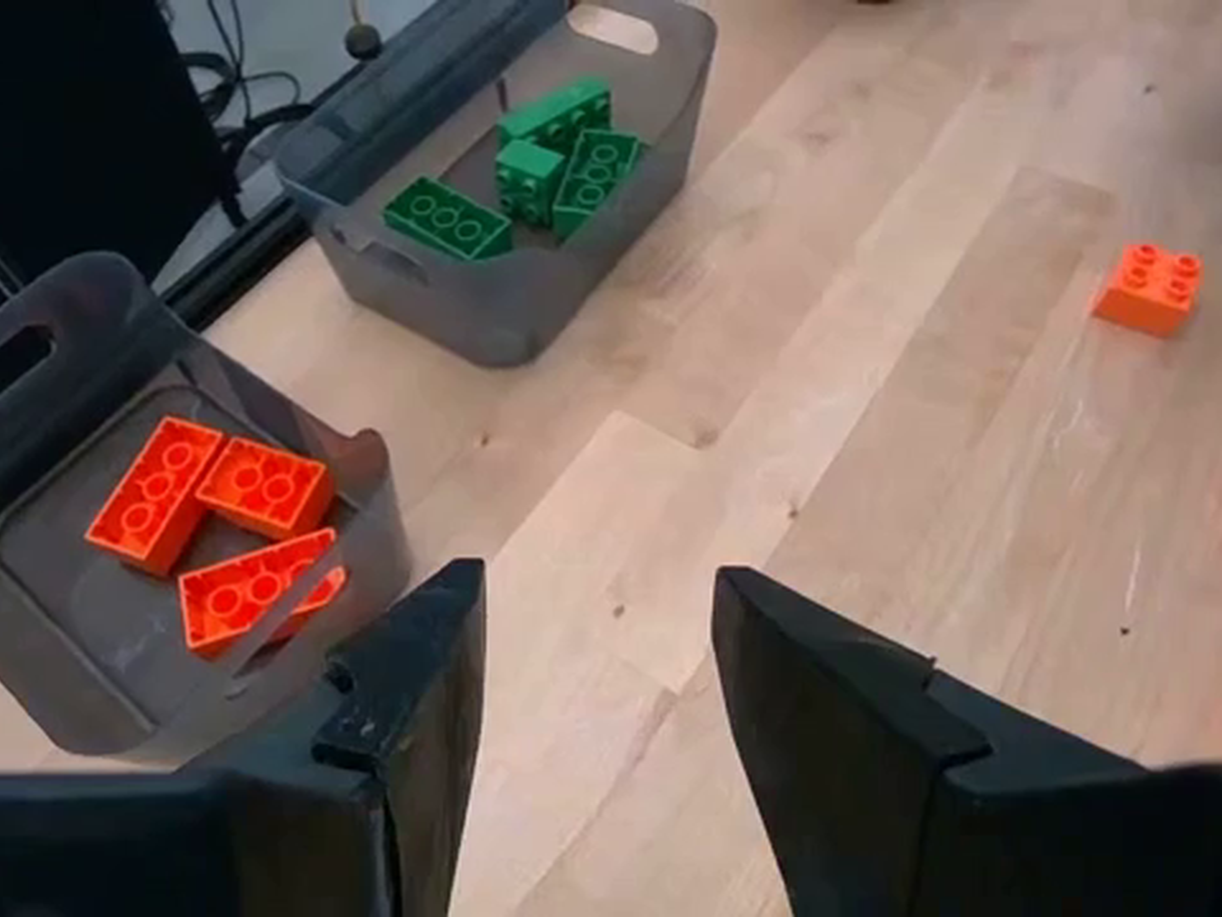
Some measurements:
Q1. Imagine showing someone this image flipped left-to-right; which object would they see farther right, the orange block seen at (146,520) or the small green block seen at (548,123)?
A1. the orange block

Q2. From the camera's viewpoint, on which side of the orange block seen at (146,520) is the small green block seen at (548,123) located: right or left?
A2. right

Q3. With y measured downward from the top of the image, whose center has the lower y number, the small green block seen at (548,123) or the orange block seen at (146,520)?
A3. the small green block

